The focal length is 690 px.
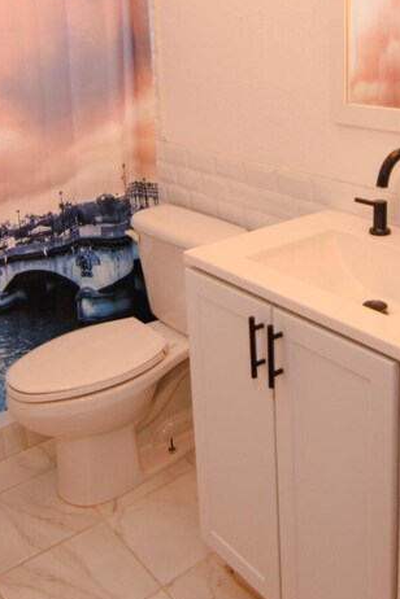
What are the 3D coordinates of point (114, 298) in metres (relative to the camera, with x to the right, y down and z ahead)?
(-0.30, -0.01, 2.52)

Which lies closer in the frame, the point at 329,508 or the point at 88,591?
the point at 329,508

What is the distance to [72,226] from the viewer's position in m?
2.37

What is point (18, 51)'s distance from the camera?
208 centimetres

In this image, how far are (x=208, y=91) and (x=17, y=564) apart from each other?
4.74 ft

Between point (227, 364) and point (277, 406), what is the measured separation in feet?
0.54

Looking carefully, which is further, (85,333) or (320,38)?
(85,333)

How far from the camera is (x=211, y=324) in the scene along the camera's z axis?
1.57 metres

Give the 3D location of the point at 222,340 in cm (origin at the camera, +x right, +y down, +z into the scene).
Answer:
(5, 8, 154)

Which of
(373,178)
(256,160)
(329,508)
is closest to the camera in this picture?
(329,508)

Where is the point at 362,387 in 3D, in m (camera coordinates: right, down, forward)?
(0.28, 0.15, 1.20)

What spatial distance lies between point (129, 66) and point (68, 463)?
1.28m

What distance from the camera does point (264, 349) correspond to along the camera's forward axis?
143cm

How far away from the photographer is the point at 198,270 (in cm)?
156

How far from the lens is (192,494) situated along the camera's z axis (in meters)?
2.22

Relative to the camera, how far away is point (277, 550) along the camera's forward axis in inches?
62.6

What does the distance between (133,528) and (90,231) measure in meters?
0.93

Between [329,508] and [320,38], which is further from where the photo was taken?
[320,38]

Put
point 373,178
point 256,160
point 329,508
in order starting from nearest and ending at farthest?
point 329,508
point 373,178
point 256,160

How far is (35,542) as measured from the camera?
2120mm

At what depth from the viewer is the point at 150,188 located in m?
2.48

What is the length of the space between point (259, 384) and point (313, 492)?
0.23 meters

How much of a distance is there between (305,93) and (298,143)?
0.14 meters
